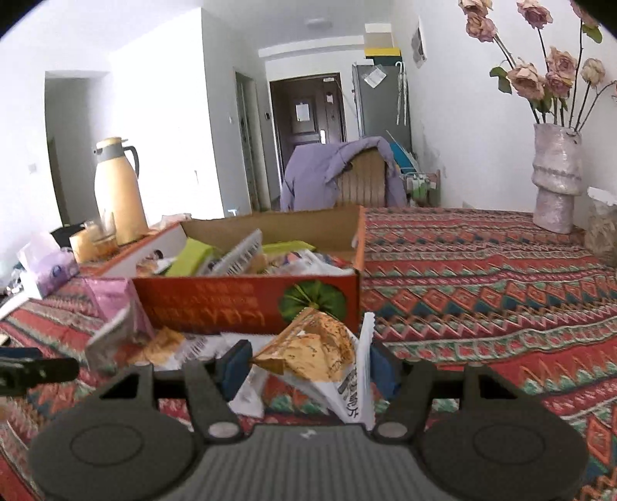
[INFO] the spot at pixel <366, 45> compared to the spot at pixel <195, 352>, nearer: The spot at pixel <195, 352>.
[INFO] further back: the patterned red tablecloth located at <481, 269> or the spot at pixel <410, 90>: The spot at pixel <410, 90>.
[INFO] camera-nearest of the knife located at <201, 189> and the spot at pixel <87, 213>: Not found.
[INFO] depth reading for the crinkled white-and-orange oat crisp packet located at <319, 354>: 13 cm.
